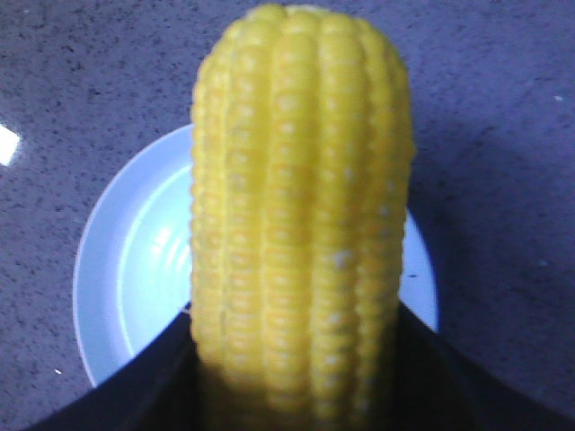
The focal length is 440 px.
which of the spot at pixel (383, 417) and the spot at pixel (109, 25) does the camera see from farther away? The spot at pixel (109, 25)
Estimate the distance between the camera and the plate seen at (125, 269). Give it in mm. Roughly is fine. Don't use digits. Two hundred forty-eight millimetres
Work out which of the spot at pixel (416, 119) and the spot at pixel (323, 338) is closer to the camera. The spot at pixel (323, 338)
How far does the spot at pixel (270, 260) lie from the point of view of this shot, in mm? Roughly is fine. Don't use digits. Seventy-seven millimetres
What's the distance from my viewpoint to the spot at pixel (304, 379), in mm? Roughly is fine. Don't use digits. Seventy-seven millimetres
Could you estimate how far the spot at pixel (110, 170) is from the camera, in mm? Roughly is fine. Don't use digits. Two hundred sixty-two millimetres
